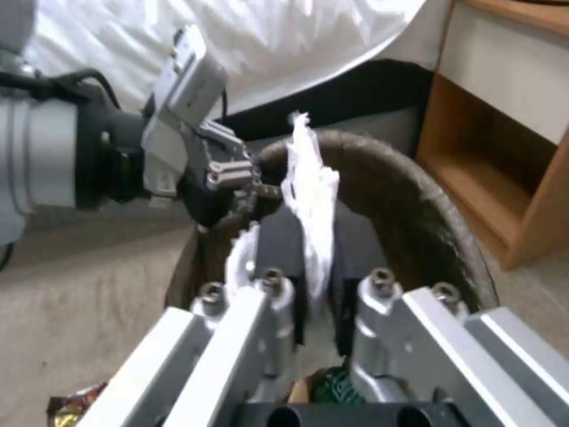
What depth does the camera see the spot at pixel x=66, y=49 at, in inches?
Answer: 20.4in, roughly.
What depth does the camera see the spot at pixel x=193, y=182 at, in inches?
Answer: 10.4in, roughly.
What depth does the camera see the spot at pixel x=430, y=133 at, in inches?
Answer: 38.7in, roughly.
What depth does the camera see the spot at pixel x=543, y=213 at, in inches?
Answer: 27.3in, roughly.
